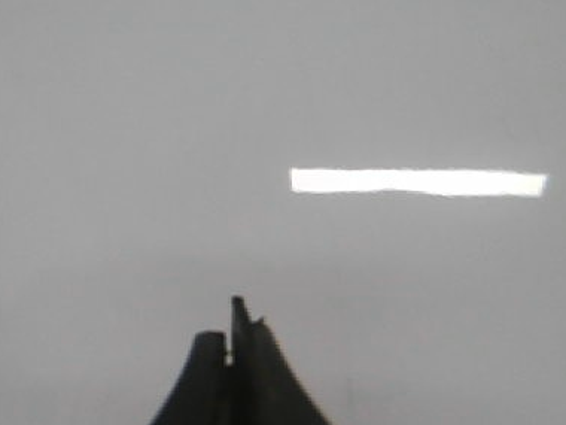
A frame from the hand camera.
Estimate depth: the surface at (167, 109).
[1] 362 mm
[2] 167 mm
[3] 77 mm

1

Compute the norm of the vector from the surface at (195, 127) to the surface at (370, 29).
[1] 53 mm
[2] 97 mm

2

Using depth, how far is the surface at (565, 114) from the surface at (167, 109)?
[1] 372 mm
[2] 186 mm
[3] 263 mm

2

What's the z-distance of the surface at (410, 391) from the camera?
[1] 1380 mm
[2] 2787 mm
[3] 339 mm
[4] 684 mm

3

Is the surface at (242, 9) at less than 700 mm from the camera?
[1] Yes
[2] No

1

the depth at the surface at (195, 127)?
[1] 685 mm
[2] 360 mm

2

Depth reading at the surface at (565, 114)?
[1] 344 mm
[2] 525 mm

1

